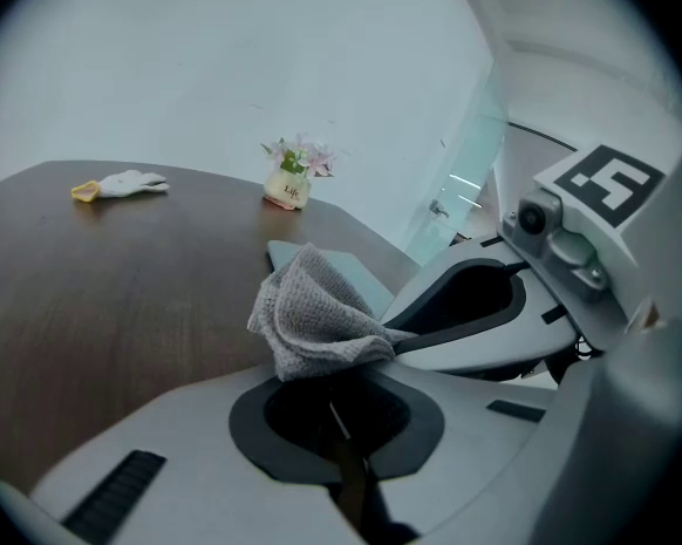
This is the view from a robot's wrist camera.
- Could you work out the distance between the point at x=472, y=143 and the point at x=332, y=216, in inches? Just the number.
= 62.7
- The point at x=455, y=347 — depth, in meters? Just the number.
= 0.077
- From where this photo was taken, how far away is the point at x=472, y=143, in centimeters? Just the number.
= 113.2
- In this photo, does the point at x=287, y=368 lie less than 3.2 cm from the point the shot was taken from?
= no
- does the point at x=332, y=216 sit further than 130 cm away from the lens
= no
